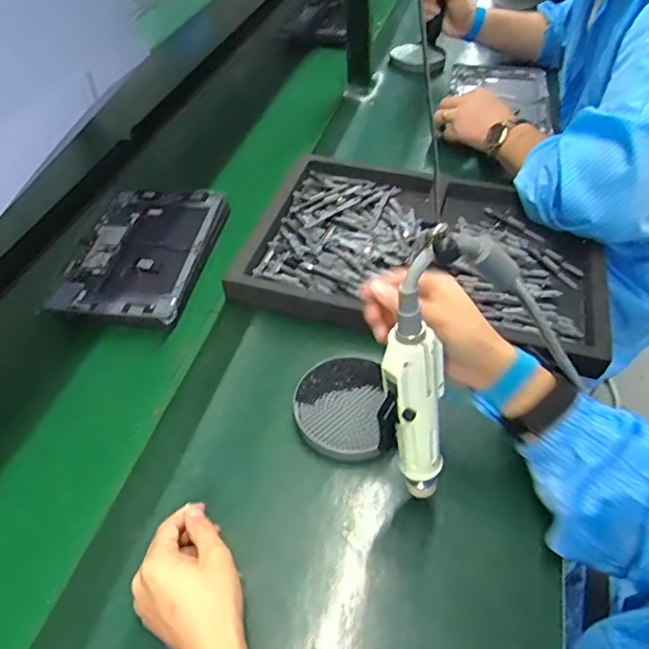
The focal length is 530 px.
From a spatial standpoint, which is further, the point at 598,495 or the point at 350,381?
the point at 350,381

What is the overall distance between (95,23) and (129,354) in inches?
19.74

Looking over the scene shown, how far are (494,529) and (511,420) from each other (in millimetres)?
108

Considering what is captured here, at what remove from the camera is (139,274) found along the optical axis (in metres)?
0.671

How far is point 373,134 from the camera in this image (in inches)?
41.53

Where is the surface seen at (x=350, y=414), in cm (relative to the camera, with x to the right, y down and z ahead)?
(2.6, 9.0, 52.8)

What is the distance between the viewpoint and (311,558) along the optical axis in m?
0.440

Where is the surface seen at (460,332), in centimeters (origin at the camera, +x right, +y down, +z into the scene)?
(10.8, 0.6, 41.8)

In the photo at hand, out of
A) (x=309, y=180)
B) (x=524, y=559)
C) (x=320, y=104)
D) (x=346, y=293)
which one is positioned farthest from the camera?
(x=320, y=104)

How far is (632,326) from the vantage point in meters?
0.893

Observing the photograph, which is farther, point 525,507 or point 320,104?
point 320,104

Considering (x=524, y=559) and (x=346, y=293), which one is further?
(x=346, y=293)

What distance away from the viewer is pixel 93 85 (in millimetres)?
773

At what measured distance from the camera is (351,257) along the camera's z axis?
664mm

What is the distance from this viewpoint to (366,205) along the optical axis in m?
0.734

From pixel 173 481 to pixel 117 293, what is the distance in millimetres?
266

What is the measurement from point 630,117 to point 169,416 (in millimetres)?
591

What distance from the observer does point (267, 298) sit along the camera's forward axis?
0.618 metres

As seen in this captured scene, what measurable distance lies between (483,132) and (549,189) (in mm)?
196

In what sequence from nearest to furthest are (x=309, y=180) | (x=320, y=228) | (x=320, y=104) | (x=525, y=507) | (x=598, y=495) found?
(x=598, y=495) → (x=525, y=507) → (x=320, y=228) → (x=309, y=180) → (x=320, y=104)

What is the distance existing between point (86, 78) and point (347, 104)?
0.466 metres

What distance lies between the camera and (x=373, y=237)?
0.688 metres

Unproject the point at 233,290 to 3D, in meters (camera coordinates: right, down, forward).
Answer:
(-0.107, -0.040, 0.630)
